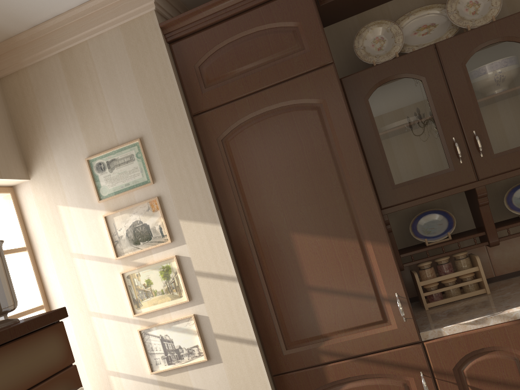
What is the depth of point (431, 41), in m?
2.342
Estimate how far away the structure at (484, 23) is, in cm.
227.5
